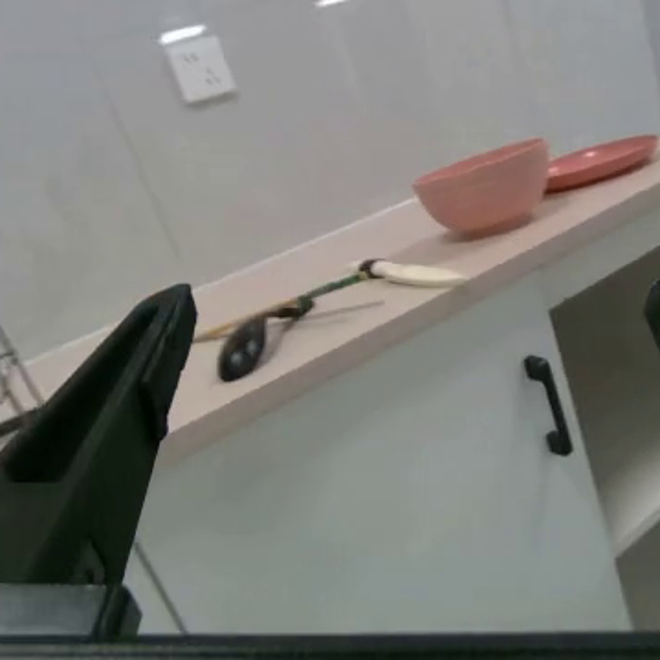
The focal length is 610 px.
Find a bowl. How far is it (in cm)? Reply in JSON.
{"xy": [481, 195], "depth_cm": 60.5}
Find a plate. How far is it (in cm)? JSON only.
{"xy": [635, 147], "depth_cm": 77.0}
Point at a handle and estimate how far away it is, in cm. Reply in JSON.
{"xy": [538, 369], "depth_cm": 56.4}
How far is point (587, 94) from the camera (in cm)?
139.0
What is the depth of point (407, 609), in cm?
53.9
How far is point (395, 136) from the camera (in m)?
1.168
